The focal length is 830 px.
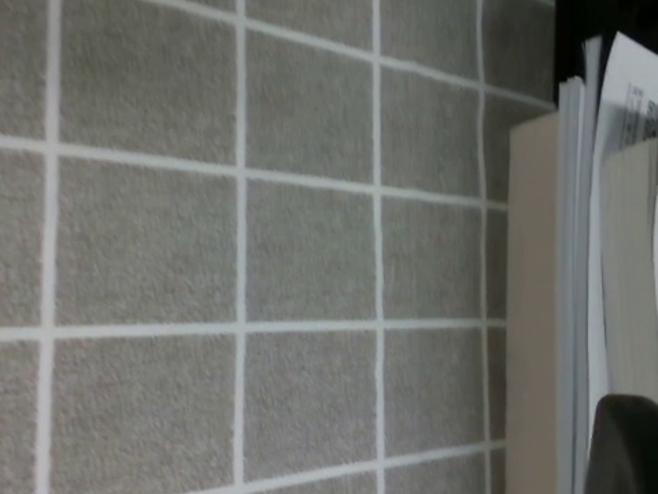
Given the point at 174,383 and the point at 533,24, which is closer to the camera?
the point at 174,383

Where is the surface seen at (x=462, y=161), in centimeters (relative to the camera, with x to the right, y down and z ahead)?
(4.6, -3.0, 28.5)

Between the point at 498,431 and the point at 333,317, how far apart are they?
0.083 m

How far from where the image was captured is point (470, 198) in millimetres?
285

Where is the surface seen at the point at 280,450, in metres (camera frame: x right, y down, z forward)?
(-0.013, 0.055, 0.223)

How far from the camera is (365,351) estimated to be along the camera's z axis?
0.247 m

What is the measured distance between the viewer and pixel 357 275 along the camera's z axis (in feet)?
0.813

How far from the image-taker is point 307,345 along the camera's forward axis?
233 millimetres

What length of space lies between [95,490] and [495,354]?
14.9 centimetres

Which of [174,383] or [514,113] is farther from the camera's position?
[514,113]

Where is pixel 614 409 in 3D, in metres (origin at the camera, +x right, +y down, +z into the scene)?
(0.036, 0.021, 0.106)

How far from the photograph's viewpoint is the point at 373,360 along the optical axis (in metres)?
0.249

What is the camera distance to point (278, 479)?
0.728 ft

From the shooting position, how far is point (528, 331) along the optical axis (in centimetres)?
28.1

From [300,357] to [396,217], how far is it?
0.058 m

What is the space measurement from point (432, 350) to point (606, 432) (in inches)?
6.41

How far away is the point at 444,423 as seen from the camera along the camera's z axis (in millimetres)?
268

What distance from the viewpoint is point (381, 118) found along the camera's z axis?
0.259 m

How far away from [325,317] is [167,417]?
2.25 inches

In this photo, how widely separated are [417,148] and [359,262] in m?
0.046
